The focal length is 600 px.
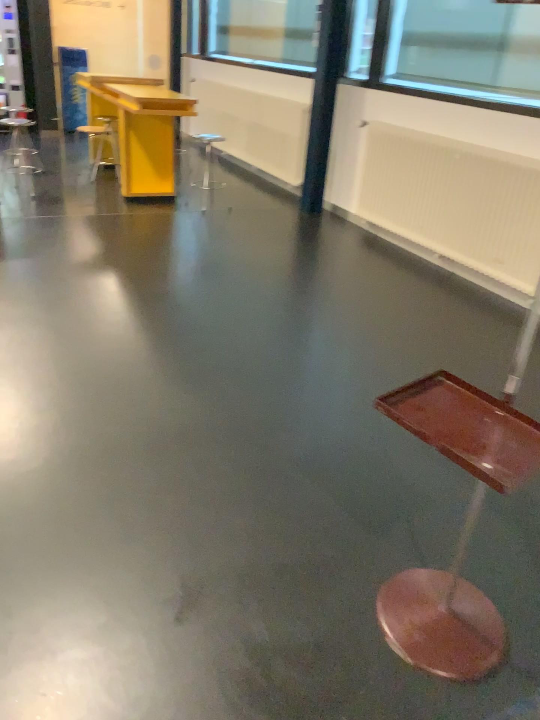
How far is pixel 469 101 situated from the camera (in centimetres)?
397

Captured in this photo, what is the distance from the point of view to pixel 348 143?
16.4 feet

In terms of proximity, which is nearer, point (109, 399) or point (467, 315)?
point (109, 399)

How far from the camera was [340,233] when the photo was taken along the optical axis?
16.1ft

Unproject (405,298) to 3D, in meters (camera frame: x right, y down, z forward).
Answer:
(0.85, -0.34, 3.74)

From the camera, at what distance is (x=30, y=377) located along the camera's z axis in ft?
8.39

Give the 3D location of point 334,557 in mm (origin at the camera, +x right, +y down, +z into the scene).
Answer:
(196, 611, 1782)

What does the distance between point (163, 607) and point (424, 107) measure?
3890 millimetres

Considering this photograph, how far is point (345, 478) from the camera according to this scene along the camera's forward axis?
6.95 ft

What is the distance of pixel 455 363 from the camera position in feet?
9.75

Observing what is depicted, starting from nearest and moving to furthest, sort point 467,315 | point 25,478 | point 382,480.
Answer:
point 25,478 < point 382,480 < point 467,315

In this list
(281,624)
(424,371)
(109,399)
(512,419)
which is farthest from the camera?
(424,371)

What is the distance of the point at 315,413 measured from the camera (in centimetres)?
247

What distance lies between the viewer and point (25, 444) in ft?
7.04

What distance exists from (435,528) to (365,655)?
21.9 inches

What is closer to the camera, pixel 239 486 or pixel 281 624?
pixel 281 624

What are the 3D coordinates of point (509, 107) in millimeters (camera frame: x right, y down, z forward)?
(1489, -1521, 3705)

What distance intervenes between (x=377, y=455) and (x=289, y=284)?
5.78ft

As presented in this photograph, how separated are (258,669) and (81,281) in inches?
105

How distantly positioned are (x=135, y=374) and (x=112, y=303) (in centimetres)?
80

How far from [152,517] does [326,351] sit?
54.6 inches

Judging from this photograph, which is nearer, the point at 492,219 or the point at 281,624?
the point at 281,624

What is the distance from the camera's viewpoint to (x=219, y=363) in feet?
9.18
